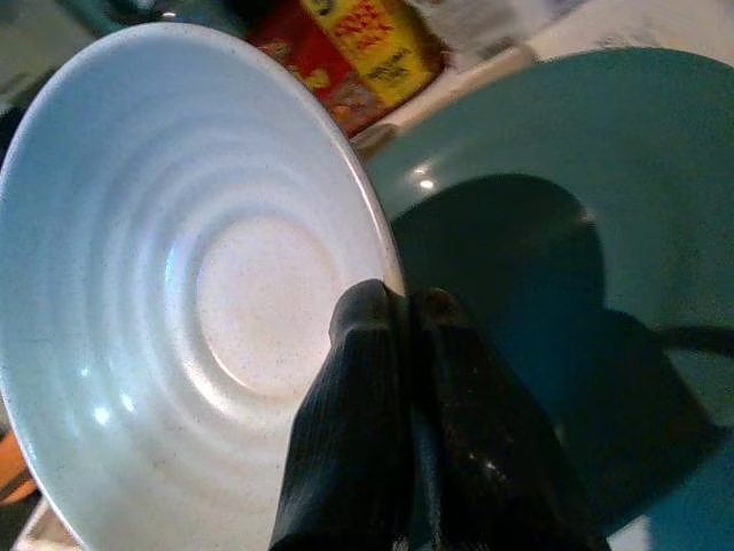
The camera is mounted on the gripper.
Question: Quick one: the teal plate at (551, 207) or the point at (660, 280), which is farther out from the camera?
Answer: the teal plate at (551, 207)

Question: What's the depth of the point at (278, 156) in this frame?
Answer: 136 mm

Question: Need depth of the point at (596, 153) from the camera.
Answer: 171 mm

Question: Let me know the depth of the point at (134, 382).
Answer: 177 mm

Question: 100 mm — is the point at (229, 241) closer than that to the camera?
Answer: no

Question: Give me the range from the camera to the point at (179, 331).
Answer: 175 mm

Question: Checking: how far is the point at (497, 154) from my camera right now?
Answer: 213 mm

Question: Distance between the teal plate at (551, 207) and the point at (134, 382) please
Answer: 172 mm

